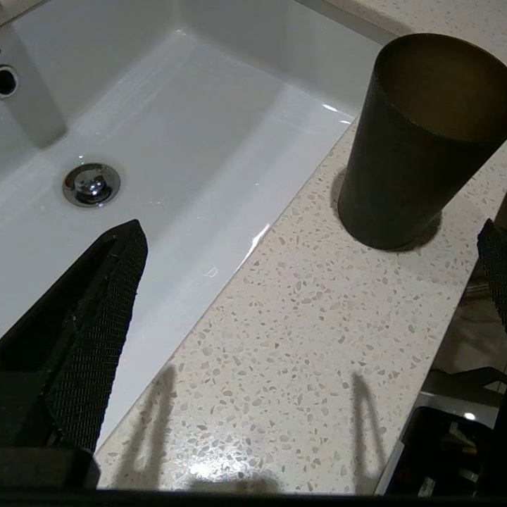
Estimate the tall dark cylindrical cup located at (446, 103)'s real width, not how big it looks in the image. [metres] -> I'd put it at 0.070 metres.
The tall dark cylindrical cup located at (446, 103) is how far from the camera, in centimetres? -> The depth is 25.5 centimetres.
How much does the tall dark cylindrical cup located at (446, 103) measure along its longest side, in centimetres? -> Roughly 12.4 centimetres at its longest.
